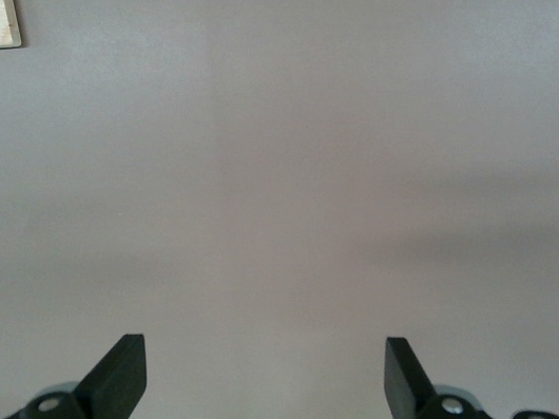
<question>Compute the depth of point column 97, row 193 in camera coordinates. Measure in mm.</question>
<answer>It's about 556 mm away.</answer>
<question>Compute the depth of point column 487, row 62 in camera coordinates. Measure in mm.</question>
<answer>It's about 476 mm away.</answer>
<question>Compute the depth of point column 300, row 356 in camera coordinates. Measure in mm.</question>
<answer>It's about 605 mm away.</answer>
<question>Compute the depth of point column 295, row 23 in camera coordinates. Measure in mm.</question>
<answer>It's about 480 mm away.</answer>
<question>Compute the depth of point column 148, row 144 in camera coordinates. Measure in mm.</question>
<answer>It's about 533 mm away.</answer>
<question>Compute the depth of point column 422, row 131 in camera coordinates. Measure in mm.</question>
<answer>It's about 504 mm away.</answer>
